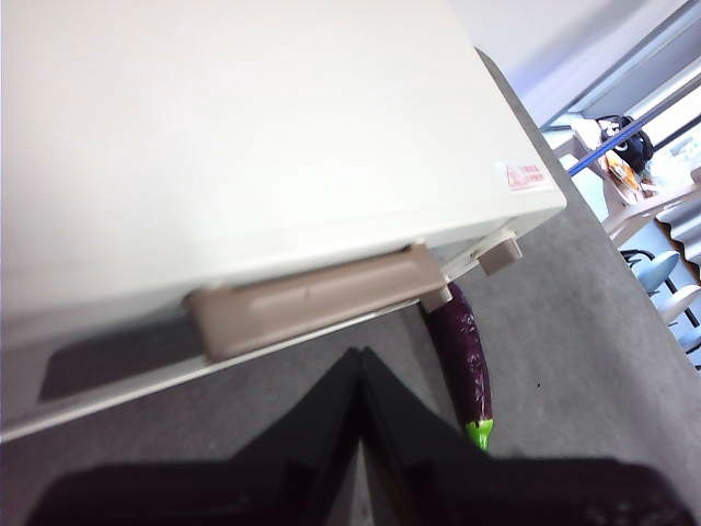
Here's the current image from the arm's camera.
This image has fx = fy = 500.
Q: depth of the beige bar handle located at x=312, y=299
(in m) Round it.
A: Roughly 0.21 m from the viewpoint.
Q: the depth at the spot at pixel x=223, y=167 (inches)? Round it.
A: 8 in or so.
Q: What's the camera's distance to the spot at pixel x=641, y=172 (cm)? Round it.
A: The spot at pixel x=641, y=172 sits about 181 cm away.
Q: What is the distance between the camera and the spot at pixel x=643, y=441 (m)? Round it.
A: Approximately 0.62 m.
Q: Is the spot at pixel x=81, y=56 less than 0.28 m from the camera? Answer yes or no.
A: Yes.
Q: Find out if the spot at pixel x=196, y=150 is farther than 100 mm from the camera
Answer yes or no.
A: Yes.
